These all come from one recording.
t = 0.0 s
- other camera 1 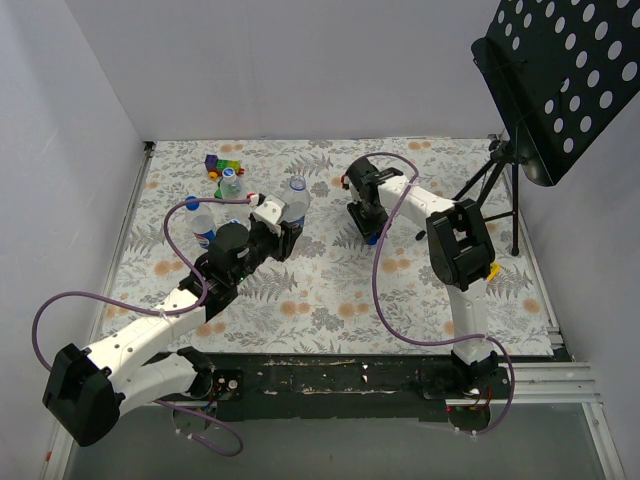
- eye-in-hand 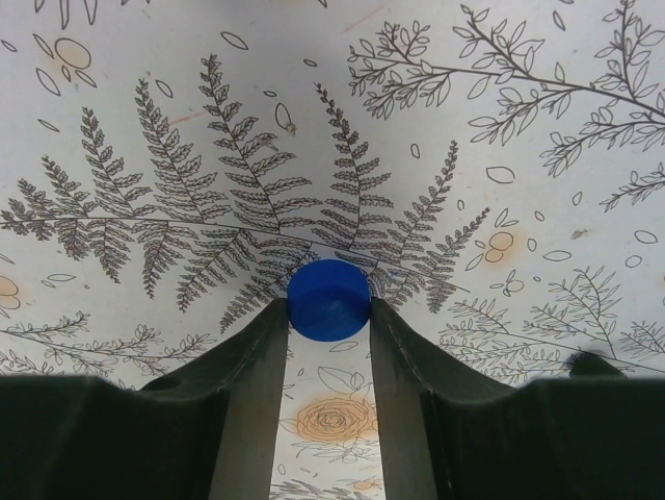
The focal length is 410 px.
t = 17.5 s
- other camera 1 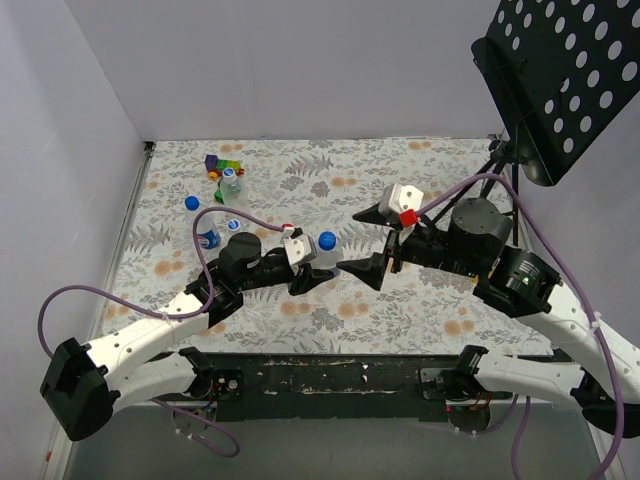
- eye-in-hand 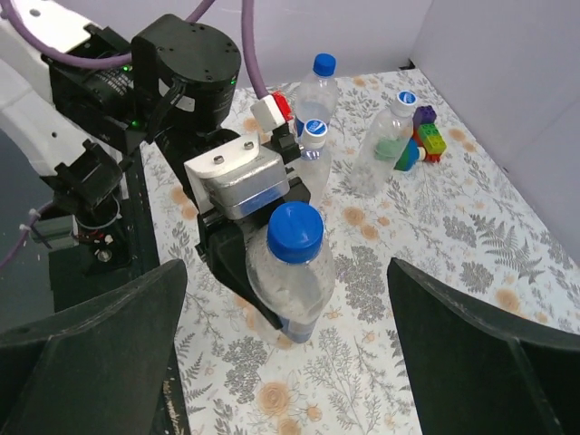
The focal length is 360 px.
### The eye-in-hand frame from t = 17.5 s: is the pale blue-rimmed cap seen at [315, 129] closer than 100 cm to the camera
yes

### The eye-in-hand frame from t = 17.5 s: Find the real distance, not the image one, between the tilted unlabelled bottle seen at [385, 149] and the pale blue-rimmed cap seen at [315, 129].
approximately 16.9 cm

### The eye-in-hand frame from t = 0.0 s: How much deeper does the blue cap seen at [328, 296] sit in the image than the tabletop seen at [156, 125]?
approximately 2.6 cm

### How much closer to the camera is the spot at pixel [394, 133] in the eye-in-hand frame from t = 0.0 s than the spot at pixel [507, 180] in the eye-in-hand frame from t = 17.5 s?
61.8 cm

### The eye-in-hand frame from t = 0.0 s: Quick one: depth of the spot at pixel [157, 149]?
approximately 11.7 cm

